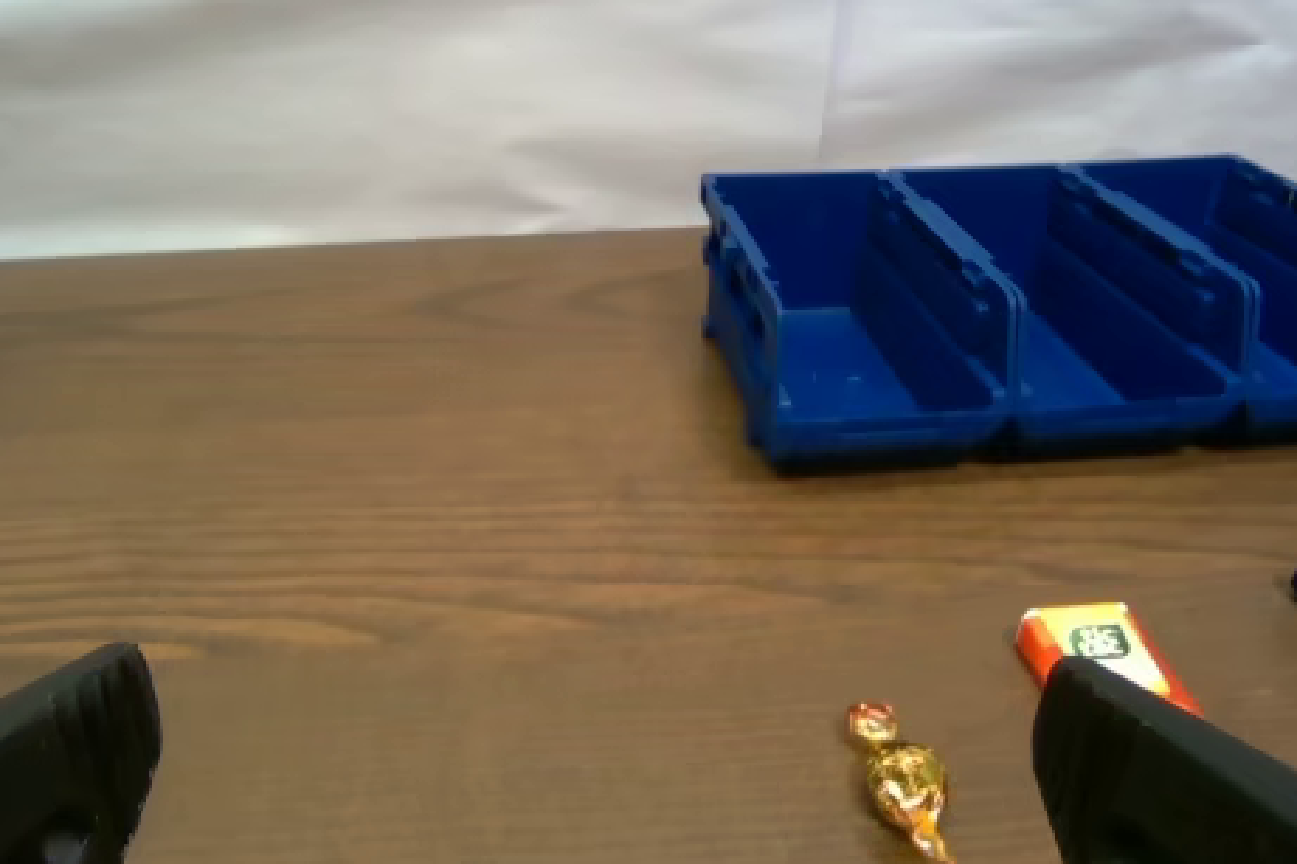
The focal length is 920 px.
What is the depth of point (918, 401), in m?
0.429
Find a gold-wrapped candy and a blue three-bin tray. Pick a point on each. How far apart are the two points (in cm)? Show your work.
Gold-wrapped candy: at (907, 775), depth ≈ 25.7 cm
Blue three-bin tray: at (1168, 254), depth ≈ 40.3 cm
Gap across the image ≈ 23.8 cm
Depth gap = 40.3 − 25.7 = 14.6 cm
Straight-line distance = √(gap across the image² + depth gap²) = √(23.8² + 14.6²) = 27.9 cm
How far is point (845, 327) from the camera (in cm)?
49.0
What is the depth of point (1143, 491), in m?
0.379
